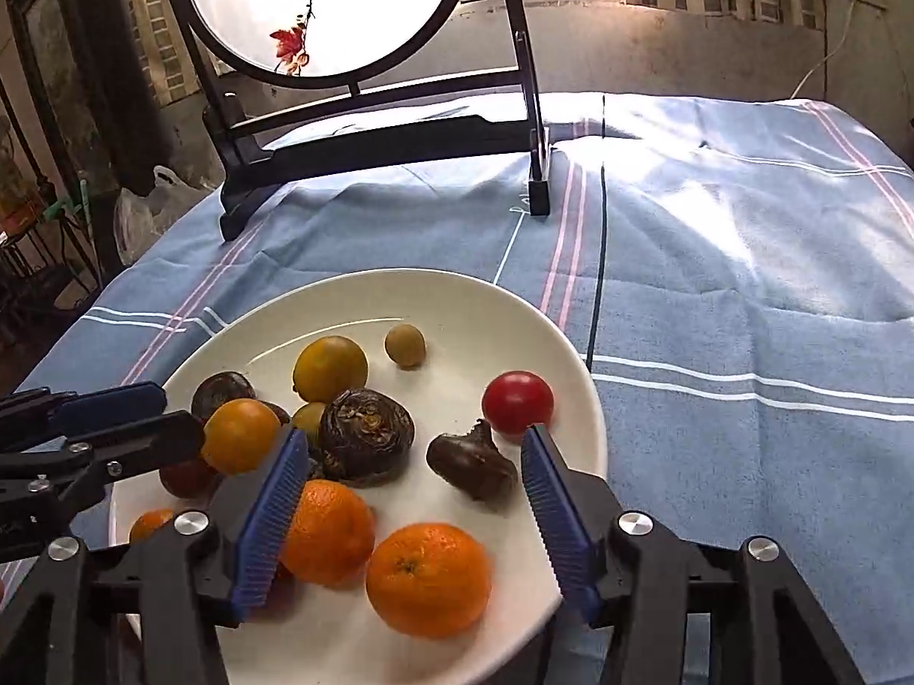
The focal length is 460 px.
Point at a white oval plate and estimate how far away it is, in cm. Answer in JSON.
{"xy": [327, 667], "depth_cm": 14.6}
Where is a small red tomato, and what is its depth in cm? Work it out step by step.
Pixel: (518, 400)
Opposite edges: (485, 417), (548, 387)
Size in the image = sqrt((548 - 485)^2 + (417 - 387)^2) = 70 px
True size ≈ 3.1 cm
Distance from the camera = focal length * true size / size in the image = 460 * 3.1 / 70 = 20.4 cm
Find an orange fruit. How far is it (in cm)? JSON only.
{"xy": [427, 572], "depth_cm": 13.9}
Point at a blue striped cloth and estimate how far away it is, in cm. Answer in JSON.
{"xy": [802, 373], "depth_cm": 19.0}
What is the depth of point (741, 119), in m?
0.432
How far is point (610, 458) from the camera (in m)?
0.197
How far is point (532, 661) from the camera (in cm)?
13.9
